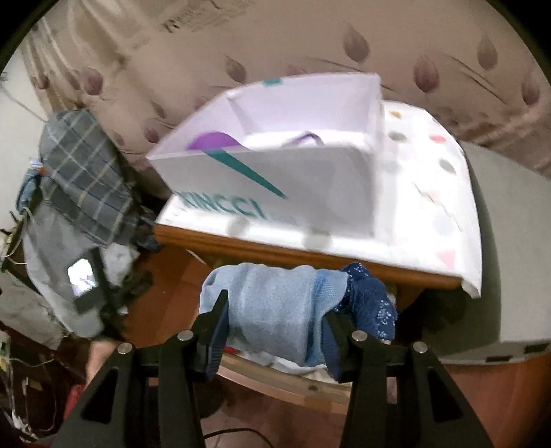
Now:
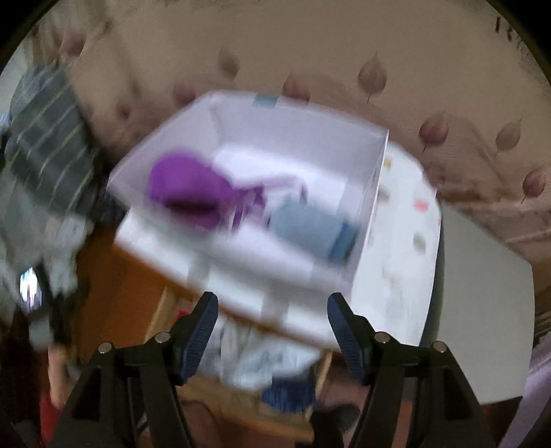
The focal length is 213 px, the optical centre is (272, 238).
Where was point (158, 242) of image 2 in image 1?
[197, 214]
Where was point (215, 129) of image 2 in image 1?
[237, 121]
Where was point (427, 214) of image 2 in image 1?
[446, 144]
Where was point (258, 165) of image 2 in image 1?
[281, 140]
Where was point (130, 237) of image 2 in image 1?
[171, 218]
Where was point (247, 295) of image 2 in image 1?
[288, 233]
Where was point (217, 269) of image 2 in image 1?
[255, 217]
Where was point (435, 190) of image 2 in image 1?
[452, 136]
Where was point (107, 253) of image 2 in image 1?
[154, 276]
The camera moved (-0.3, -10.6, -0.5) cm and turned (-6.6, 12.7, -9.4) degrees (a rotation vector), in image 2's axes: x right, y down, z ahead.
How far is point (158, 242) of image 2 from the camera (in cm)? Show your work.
In image 1: (197, 214)
Lens distortion: too large to triangulate
Depth ≈ 29.0 cm
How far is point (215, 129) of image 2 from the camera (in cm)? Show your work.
In image 1: (237, 121)
Lens distortion: too large to triangulate
Depth ≈ 35.9 cm
